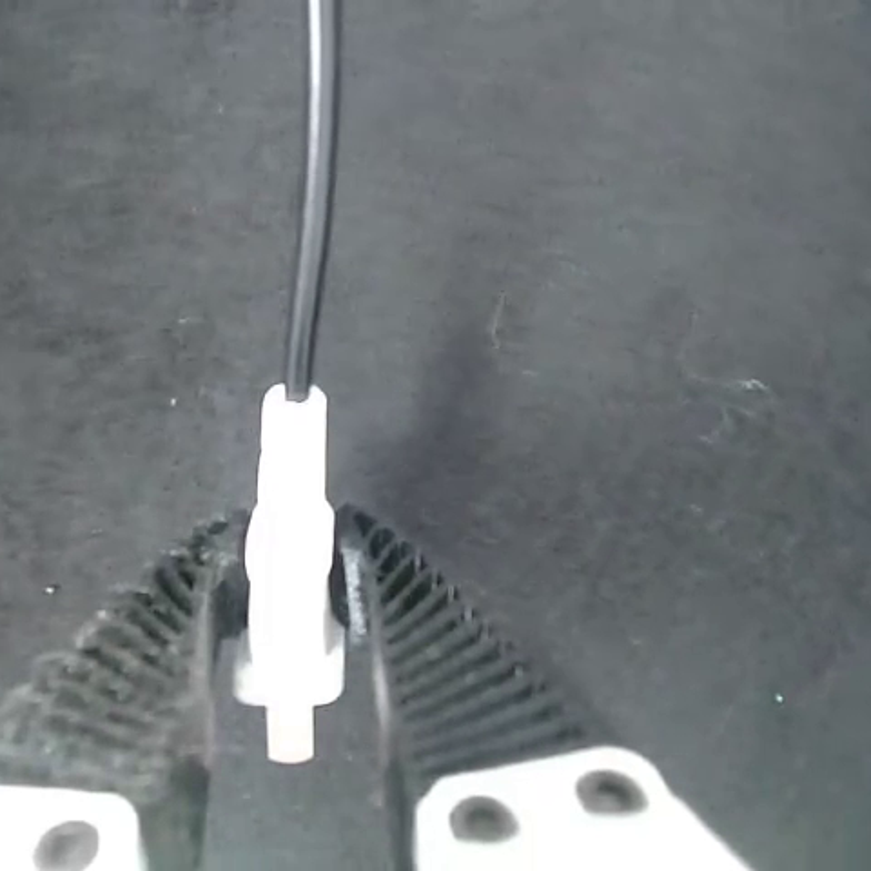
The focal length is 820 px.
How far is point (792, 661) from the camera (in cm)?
15.5
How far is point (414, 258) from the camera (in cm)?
14.4
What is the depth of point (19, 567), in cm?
15.1
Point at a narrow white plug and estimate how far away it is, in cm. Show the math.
Pixel: (291, 654)
Edge pixels: (282, 761), (309, 395)
Span in the image = √((309 − 282)² + (761 − 395)²) = 367 px
True span ≈ 5.5 cm
Distance = focal length × true span ÷ span in the image = 820 × 5.5 ÷ 367 = 12.3 cm
